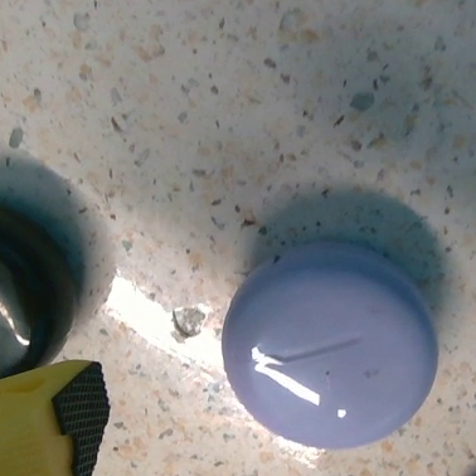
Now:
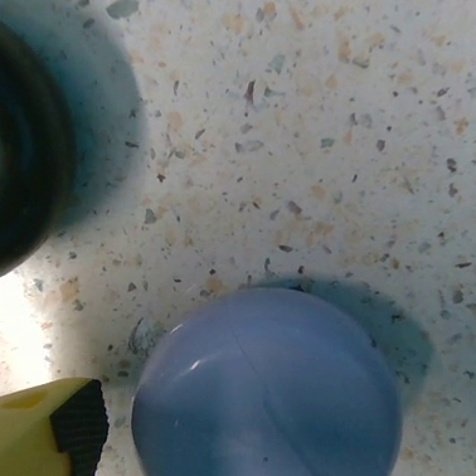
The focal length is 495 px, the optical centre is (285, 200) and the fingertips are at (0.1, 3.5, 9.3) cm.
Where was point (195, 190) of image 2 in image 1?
[136, 209]
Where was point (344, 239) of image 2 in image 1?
[246, 168]
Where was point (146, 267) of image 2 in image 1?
[150, 277]
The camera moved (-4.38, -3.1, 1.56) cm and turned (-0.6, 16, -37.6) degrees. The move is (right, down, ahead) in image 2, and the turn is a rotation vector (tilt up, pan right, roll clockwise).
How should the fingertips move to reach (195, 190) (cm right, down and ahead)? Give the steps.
Match in image 1: (136, 209)
Lens distortion: small
Corrected for the turn = (136, 209) rotated by (0.6, -16, 37.6) degrees = (9, 52)
Disparity in x = 9 - 195 = -186 px
Pixels from centre = 9 - 285 = -276 px
Depth = (focal length * move right - pixels from centre * move ahead) / disparity = (495 * (-4.38) - (-276) * 1.56) / (-186) = (-2168.1 - (-430.56)) / (-186) = -1737.54 / (-186) = 9.3 cm
Right of the camera = (x - centre x) * depth / focal length = (195 - 285) * 9.3 / 495 = -1.7 cm
Down from the camera = (y - centre y) * depth / focal length = (190 - 200) * 9.3 / 495 = -0.2 cm
From the fingertips = (right, down, depth) - fingertips = (-1.7, -0.2, 9.3) - (0.1, 3.5, 9.3) = (-1.8, -3.7, 0.0) cm
Between the fingers? no
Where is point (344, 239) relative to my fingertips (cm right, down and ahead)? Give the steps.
Match in image 1: (246, 168)
Lens distortion: small
Corrected for the turn = (246, 168) rotated by (0.6, -16, 37.6) degrees = (142, 98)
Disparity in x = 142 - 344 = -202 px
Pixels from centre = 142 - 285 = -143 px
Depth = (focal length * move right - pixels from centre * move ahead) / disparity = (495 * (-4.38) - (-143) * 1.56) / (-202) = (-2168.1 - (-223.08)) / (-202) = -1945.02 / (-202) = 9.6 cm
Right of the camera = (x - centre x) * depth / focal length = (344 - 285) * 9.6 / 495 = 1.1 cm
Down from the camera = (y - centre y) * depth / focal length = (239 - 200) * 9.6 / 495 = 0.8 cm
From the fingertips = (right, down, depth) - fingertips = (1.1, 0.8, 9.6) - (0.1, 3.5, 9.3) = (1.0, -2.7, 0.3) cm
Between the fingers? no
